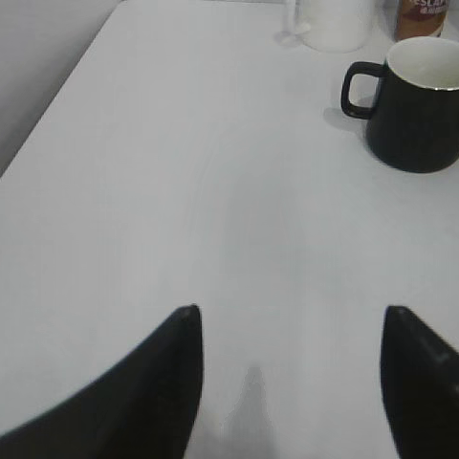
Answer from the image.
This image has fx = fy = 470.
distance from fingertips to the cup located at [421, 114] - 30 cm
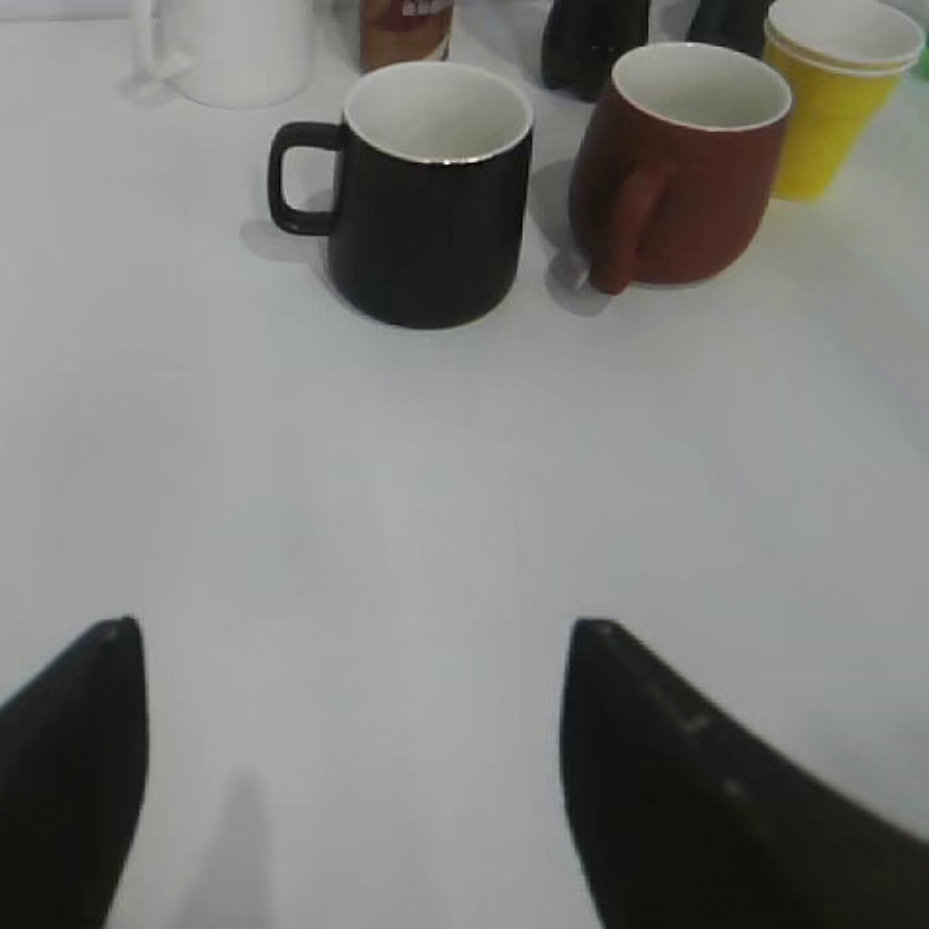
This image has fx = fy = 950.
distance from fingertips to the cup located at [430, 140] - 37 cm
